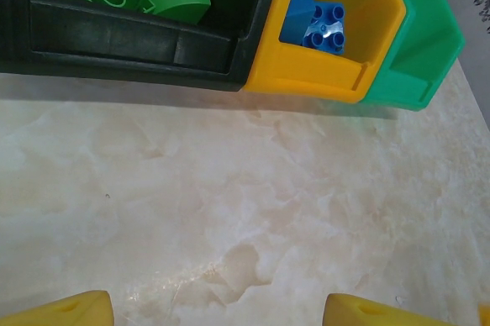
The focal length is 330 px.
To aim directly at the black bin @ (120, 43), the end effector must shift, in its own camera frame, up.
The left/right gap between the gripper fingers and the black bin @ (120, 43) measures 4.1 centimeters left.
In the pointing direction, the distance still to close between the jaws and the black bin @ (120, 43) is 8.0 centimeters.
